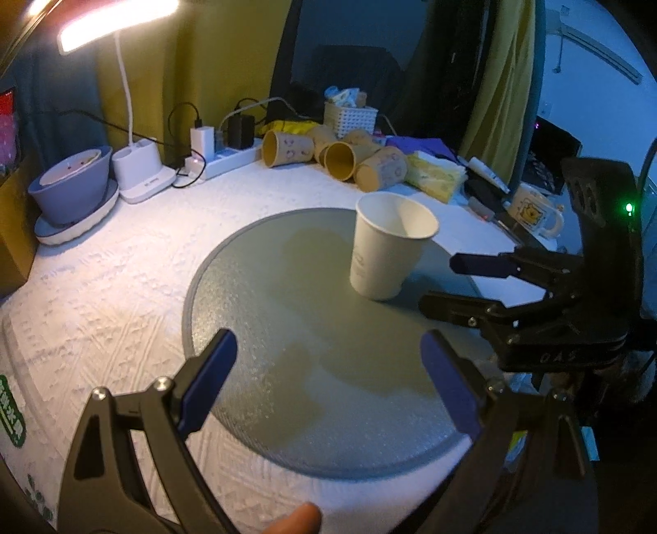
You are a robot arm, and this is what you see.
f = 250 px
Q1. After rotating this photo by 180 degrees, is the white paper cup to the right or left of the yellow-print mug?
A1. right

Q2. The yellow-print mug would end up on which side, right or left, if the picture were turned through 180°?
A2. left

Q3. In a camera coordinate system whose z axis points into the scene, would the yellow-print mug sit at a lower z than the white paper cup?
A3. no

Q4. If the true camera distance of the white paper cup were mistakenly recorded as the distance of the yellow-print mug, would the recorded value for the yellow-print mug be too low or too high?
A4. too low

